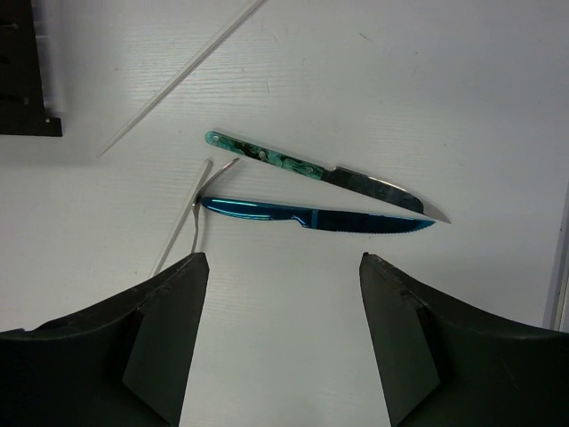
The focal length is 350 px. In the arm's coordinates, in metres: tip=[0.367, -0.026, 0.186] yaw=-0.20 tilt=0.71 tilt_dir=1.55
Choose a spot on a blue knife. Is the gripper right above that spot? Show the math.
Blue knife: pixel (311, 218)
Spot straight below the gripper: (313, 203)
Gap right in the picture ≈ -0.001 m
Gap up in the picture ≈ -0.014 m
Picture right, in the arm's axes = (cos(yaw), sin(yaw)) = (cos(-0.20), sin(-0.20)) = (0.980, -0.199)
Picture up, in the arm's axes = (-sin(yaw), cos(yaw)) = (0.199, 0.980)
Move = gap right · picture right + gap up · picture up = -0.001 · (0.980, -0.199) + (-0.014) · (0.199, 0.980) = (-0.004, -0.014) m
Goal = tip + move = (0.367, -0.026) + (-0.004, -0.014) = (0.363, -0.040) m
Distance to move = √((-0.004)² + (-0.014)²) = 0.015 m
Lined up (within 0.02 m)? 0.015 < 0.02, so yes
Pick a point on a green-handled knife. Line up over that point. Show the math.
Green-handled knife: pixel (285, 160)
Spot straight below the gripper: (313, 203)
Gap right in the picture ≈ -0.024 m
Gap up in the picture ≈ 0.040 m
Picture right, in the arm's axes = (cos(yaw), sin(yaw)) = (cos(-0.20), sin(-0.20)) = (0.980, -0.199)
Picture up, in the arm's axes = (-sin(yaw), cos(yaw)) = (0.199, 0.980)
Move = gap right · picture right + gap up · picture up = -0.024 · (0.980, -0.199) + 0.040 · (0.199, 0.980) = (-0.016, 0.044) m
Goal = tip + move = (0.367, -0.026) + (-0.016, 0.044) = (0.351, 0.018) m
Distance to move = √((-0.016)² + 0.044²) = 0.047 m
Lined up already (within 0.02 m)? 0.047 ≥ 0.02, so no
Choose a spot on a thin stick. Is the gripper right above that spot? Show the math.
Thin stick: pixel (177, 228)
Spot straight below the gripper: (313, 203)
Gap right in the picture ≈ -0.136 m
Gap up in the picture ≈ -0.027 m
Picture right, in the arm's axes = (cos(yaw), sin(yaw)) = (cos(-0.20), sin(-0.20)) = (0.980, -0.199)
Picture up, in the arm's axes = (-sin(yaw), cos(yaw)) = (0.199, 0.980)
Move = gap right · picture right + gap up · picture up = -0.136 · (0.980, -0.199) + (-0.027) · (0.199, 0.980) = (-0.139, 0.001) m
Goal = tip + move = (0.367, -0.026) + (-0.139, 0.001) = (0.228, -0.025) m
Distance to move = √((-0.139)² + 0.001²) = 0.139 m
Lined up (within 0.02 m)? 0.139 ≥ 0.02, so no
